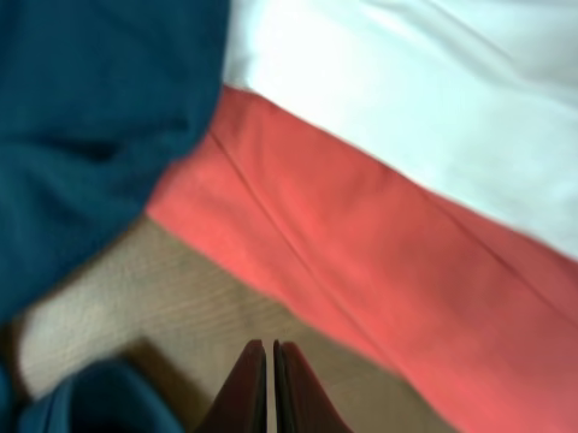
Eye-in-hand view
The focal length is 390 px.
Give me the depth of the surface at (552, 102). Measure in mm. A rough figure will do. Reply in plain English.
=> I'd estimate 163mm.
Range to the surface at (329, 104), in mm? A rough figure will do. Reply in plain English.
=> I'd estimate 171mm.
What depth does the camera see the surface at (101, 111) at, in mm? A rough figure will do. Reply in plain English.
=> That's 176mm.
